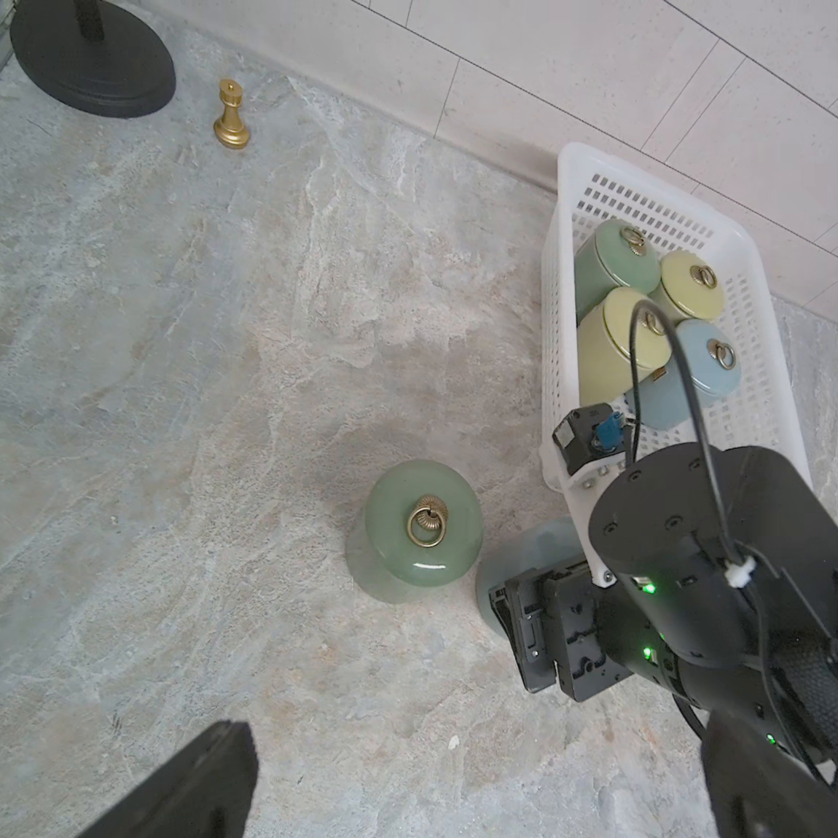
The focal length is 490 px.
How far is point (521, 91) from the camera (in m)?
0.546
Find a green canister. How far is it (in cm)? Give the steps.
Position in the image: (416, 535)
Endpoints: (363, 507), (473, 563)
Span in the image = sqrt((473 - 363)^2 + (563 - 507)^2) = 123 px
Actual span: about 7.4 cm
Depth = focal length * actual span / span in the image = 490 * 7.4 / 123 = 29.5 cm
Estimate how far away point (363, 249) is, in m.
0.451
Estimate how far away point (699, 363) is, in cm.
46.0
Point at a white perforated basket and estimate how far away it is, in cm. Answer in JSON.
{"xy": [605, 189], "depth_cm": 50.8}
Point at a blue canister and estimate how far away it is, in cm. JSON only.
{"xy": [707, 350], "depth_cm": 46.5}
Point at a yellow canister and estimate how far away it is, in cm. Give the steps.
Position in the image: (688, 296)
Endpoints: (661, 262), (715, 318)
Span in the image = sqrt((715 - 661)^2 + (318 - 262)^2) = 78 px
Actual span: about 7.6 cm
Depth = focal length * actual span / span in the image = 490 * 7.6 / 78 = 47.7 cm
